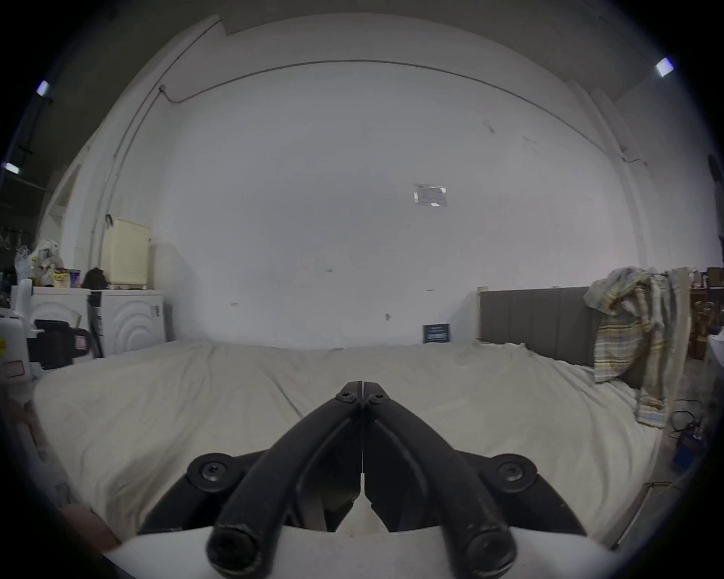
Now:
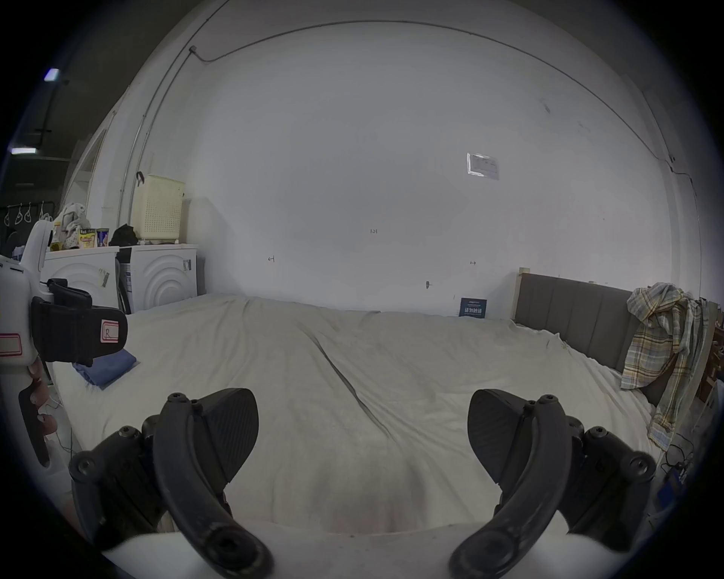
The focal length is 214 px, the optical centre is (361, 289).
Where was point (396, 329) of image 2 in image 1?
[356, 363]
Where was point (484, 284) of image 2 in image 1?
[444, 308]
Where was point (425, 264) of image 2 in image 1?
[383, 297]
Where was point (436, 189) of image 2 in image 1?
[387, 224]
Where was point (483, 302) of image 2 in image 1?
[446, 326]
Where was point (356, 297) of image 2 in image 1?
[318, 336]
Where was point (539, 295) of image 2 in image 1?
[498, 310]
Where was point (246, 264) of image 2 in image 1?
[210, 309]
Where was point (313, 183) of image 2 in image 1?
[270, 228]
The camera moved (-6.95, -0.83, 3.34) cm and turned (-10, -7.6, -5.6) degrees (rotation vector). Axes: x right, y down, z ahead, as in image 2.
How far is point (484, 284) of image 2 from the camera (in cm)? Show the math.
In image 1: (444, 308)
Lens distortion: too large to triangulate
Depth ≈ 117.5 cm
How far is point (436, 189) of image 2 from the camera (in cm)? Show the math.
In image 1: (387, 224)
Lens distortion: too large to triangulate
Depth ≈ 113.2 cm
